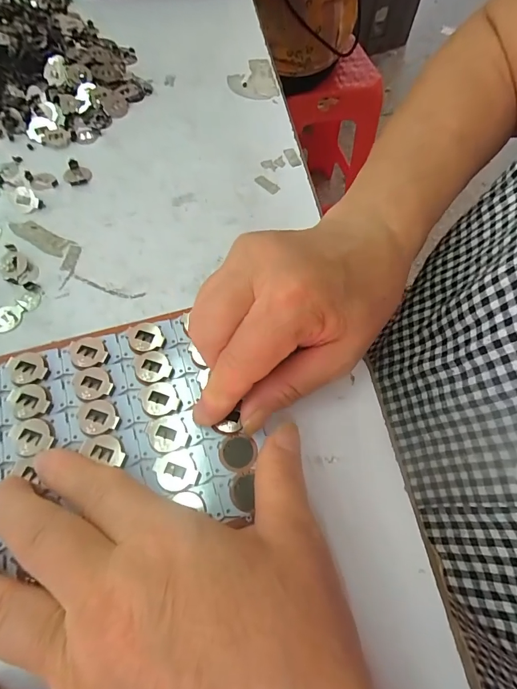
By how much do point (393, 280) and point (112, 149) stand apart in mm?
229

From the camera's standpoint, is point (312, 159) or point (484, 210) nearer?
point (484, 210)

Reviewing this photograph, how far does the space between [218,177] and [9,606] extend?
10.09 inches

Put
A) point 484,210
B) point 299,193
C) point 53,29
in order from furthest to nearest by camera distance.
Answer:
point 53,29
point 299,193
point 484,210

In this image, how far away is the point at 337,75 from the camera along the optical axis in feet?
2.721

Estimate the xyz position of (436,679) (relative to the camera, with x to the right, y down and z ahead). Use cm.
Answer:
(7.0, 13.1, 14.3)

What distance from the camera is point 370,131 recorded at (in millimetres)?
961

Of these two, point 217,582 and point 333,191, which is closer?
point 217,582

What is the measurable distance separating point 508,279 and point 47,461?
226 mm

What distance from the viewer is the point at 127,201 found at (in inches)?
9.77

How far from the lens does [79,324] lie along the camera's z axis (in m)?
0.205

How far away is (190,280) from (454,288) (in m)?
0.158

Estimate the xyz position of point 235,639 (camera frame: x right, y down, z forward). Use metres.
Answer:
(-0.006, 0.079, 0.098)

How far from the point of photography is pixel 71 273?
0.220 m

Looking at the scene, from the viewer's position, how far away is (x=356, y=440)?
0.183 m

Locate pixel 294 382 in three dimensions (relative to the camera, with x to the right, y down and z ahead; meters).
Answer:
(0.017, 0.018, 0.170)

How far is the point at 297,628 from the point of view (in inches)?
3.91

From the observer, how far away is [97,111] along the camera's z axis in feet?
0.929

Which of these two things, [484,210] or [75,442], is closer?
[75,442]

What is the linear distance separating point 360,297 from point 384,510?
0.099 meters

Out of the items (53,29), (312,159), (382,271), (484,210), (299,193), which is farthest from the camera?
(312,159)

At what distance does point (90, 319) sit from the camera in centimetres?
20.7

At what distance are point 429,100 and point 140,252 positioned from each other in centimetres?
21.0
